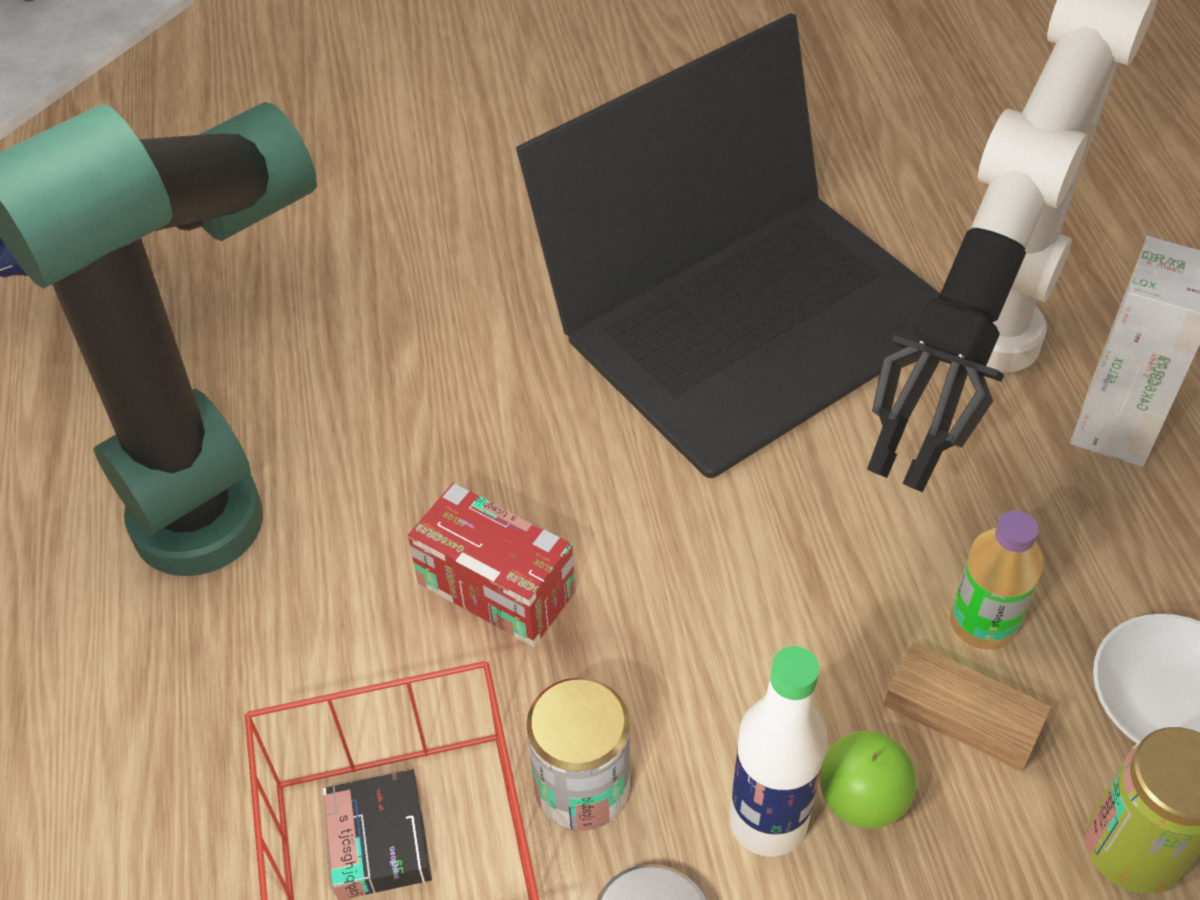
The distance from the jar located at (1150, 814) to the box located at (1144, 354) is 0.41 meters.
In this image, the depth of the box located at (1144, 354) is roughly 1.18 meters.
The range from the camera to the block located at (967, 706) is 1.10 meters.
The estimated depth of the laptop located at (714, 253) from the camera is 1.44 meters.
